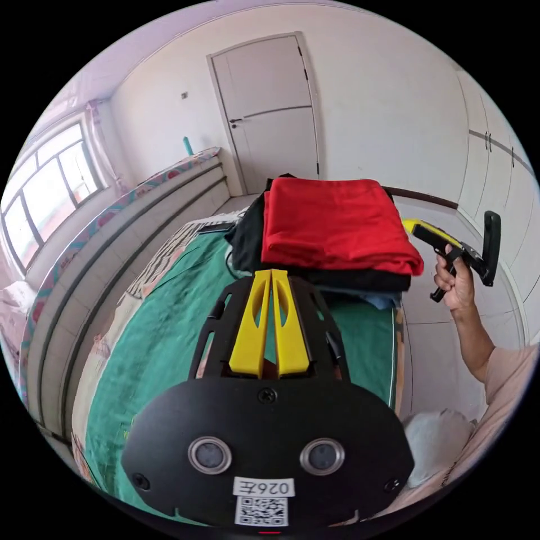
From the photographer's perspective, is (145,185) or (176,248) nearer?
(176,248)

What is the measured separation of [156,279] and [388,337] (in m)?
0.812

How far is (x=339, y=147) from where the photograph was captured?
140.3 cm

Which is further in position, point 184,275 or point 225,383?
point 184,275

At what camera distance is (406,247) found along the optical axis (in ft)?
0.791

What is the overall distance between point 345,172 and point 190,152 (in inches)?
82.45

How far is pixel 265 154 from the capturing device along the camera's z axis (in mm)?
1687

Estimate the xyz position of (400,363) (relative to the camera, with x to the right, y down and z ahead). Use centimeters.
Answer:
(27.8, 19.0, 23.9)

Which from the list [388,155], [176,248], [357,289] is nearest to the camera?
[357,289]

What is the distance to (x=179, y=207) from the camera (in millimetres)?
1380

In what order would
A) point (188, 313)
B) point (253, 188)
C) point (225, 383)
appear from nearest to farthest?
point (225, 383)
point (188, 313)
point (253, 188)

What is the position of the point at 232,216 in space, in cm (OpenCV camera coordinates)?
(-19.5, -28.9, 74.7)

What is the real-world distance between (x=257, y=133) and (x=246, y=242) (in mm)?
2015

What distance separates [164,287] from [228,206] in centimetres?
183.6

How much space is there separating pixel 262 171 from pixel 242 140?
0.514 metres

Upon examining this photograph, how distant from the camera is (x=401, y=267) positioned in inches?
9.69

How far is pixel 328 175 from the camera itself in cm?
172.2

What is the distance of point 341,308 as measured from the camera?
35.3cm

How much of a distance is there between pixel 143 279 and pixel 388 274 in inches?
34.75

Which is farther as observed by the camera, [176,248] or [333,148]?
[333,148]

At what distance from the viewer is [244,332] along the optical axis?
0.076m

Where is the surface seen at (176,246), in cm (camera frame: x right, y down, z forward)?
(-47.6, -14.4, 70.7)

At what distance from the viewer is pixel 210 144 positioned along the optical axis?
1648 mm
